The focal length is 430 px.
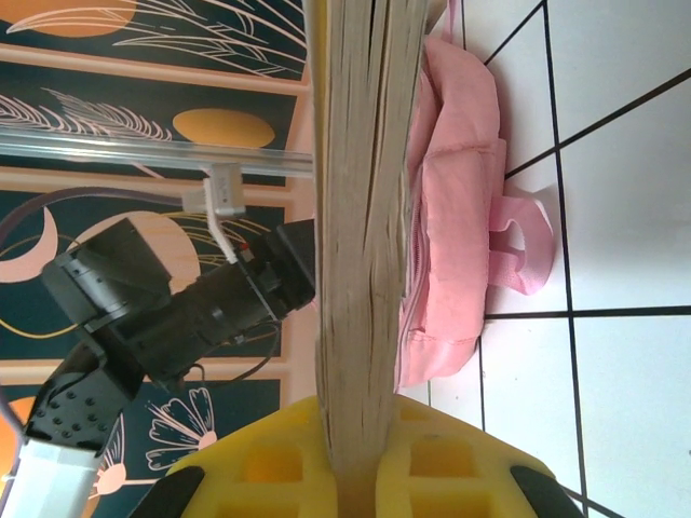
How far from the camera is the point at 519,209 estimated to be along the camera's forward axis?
272 mm

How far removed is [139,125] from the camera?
0.75m

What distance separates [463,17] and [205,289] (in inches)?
12.69

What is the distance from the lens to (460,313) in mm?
300

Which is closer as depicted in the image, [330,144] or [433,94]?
[330,144]

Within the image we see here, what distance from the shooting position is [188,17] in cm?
48.5

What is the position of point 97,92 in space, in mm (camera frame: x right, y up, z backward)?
(-376, 261, -642)

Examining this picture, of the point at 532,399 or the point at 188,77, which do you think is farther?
the point at 188,77

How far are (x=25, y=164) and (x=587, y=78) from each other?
0.92m

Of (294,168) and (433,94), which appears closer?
(433,94)

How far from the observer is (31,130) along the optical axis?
75.1 cm

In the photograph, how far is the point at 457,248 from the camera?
0.920ft

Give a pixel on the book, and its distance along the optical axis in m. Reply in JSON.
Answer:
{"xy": [362, 216], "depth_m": 0.061}

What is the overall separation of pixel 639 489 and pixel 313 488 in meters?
0.21

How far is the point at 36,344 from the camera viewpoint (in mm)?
733

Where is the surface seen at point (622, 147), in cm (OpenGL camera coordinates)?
(13.9, 5.8, -21.1)

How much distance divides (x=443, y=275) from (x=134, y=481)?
0.76 m

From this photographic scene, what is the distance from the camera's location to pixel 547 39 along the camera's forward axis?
10.55 inches
